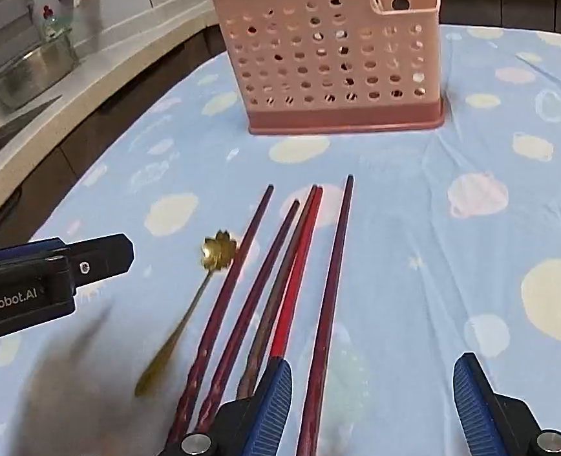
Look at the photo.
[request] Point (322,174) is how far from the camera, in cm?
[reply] 30.1 cm.
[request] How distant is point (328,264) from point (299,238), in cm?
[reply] 3.0 cm.
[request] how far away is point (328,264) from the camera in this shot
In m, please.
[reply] 0.233 m.
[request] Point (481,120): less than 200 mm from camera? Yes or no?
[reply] No.
